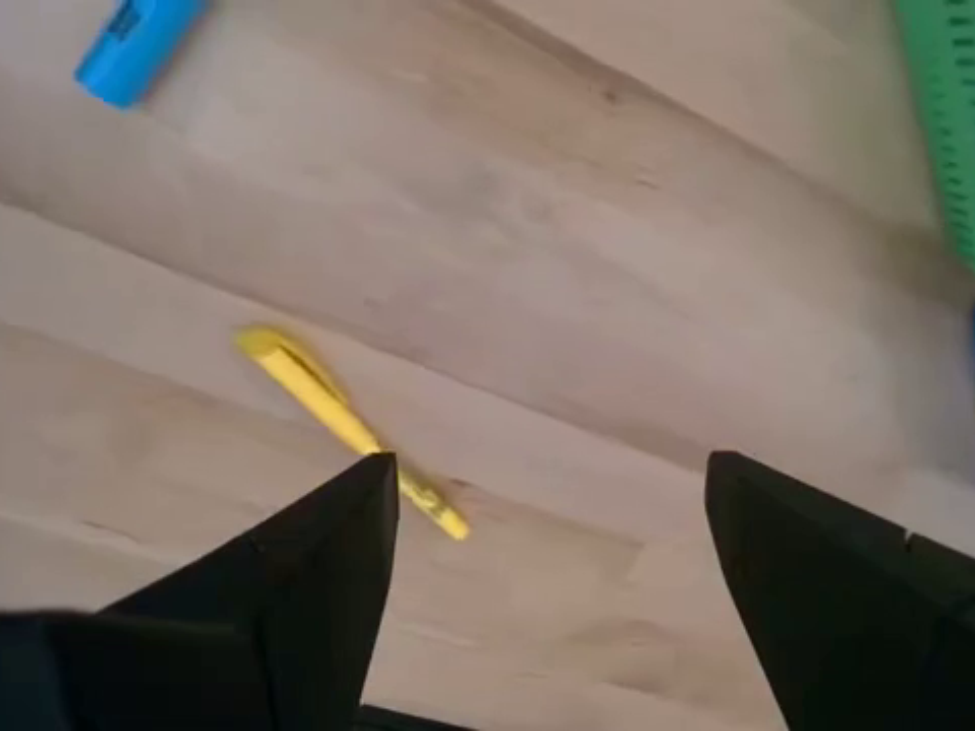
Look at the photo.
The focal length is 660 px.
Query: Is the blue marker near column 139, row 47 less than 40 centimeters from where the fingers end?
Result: yes
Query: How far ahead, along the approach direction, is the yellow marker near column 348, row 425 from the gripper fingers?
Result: 167 millimeters
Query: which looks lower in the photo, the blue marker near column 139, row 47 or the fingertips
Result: the fingertips
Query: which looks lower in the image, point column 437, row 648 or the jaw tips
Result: point column 437, row 648
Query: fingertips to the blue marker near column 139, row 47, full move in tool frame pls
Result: left: 129 millimeters / up: 83 millimeters / forward: 141 millimeters
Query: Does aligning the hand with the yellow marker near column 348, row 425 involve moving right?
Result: no
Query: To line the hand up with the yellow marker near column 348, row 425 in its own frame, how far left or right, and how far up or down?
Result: left: 77 millimeters / down: 66 millimeters
